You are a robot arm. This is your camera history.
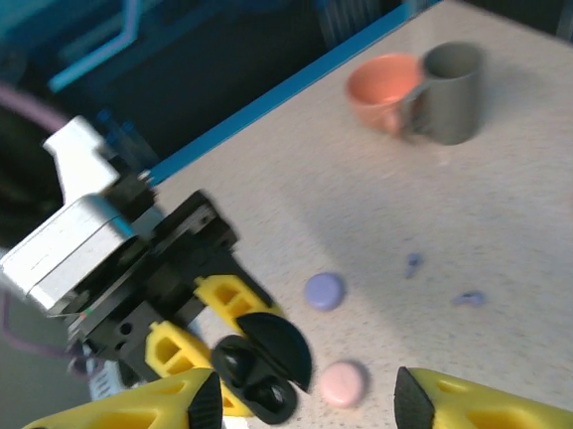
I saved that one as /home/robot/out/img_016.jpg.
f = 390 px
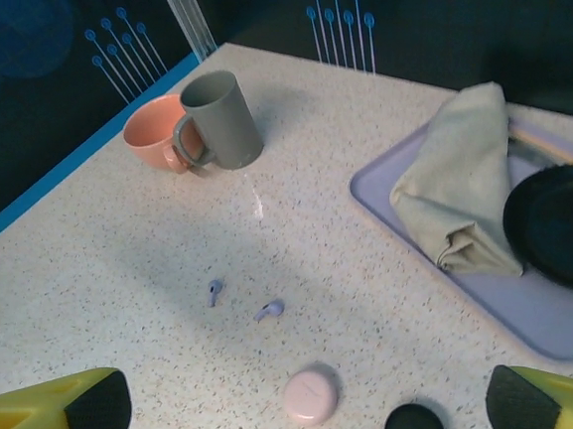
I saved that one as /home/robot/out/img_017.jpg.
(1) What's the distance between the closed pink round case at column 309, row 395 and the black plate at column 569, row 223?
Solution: 303 mm.
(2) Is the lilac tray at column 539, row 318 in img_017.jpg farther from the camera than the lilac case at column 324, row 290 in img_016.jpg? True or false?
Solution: False.
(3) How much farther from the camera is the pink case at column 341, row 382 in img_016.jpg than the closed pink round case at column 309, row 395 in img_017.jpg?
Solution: 68 mm.
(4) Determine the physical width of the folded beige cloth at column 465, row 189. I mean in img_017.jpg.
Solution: 131 mm.
